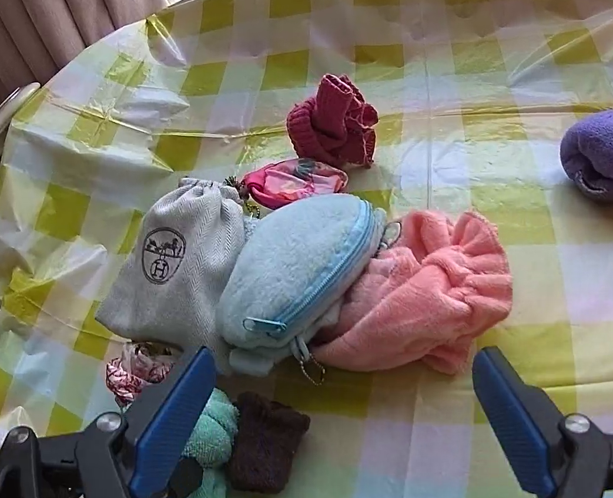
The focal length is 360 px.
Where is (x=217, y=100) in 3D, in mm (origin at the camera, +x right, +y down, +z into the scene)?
(-112, -180, 408)

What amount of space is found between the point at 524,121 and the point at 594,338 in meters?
0.204

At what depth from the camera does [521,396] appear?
75mm

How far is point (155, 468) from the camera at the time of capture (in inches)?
2.61

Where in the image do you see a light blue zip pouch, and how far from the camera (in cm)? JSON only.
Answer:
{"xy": [292, 273], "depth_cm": 16.5}

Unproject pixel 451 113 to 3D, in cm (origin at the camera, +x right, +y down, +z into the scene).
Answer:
(13.1, -12.7, 29.8)

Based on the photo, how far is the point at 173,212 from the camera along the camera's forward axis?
20.8cm

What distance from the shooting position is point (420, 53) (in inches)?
13.81

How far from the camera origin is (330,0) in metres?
0.364

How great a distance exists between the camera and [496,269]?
0.153 metres

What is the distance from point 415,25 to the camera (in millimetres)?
349

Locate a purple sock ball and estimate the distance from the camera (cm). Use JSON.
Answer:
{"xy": [606, 155], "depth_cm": 16.3}

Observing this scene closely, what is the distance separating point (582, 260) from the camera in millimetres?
174

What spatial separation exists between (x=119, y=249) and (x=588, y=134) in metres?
0.424

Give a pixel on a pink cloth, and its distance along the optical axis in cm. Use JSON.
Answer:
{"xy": [427, 308], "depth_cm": 14.7}

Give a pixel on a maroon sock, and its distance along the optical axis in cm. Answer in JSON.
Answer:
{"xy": [336, 123], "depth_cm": 26.3}

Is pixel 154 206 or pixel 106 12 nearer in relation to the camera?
pixel 154 206

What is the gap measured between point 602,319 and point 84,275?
1.428 ft

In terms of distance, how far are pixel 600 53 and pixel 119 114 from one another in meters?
0.551

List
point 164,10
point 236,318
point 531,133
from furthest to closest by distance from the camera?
1. point 164,10
2. point 531,133
3. point 236,318

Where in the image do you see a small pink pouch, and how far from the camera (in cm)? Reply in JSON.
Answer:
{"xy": [295, 179], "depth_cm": 25.5}

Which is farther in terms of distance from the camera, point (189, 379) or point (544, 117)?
point (544, 117)
